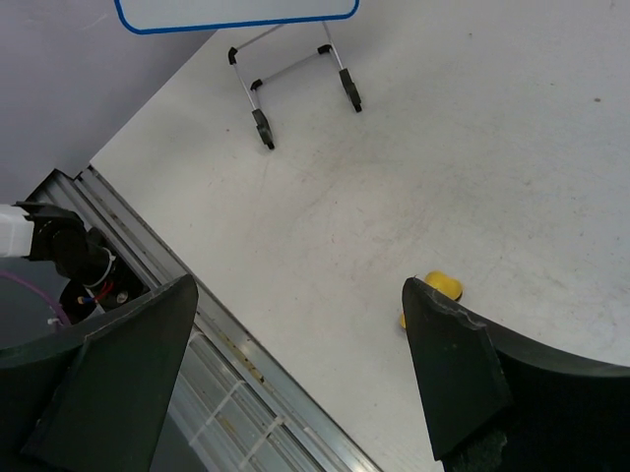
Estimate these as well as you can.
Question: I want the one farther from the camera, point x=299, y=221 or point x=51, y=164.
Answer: Point x=51, y=164

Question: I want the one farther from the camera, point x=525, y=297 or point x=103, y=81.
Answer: Point x=103, y=81

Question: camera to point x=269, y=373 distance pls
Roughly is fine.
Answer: 45 cm

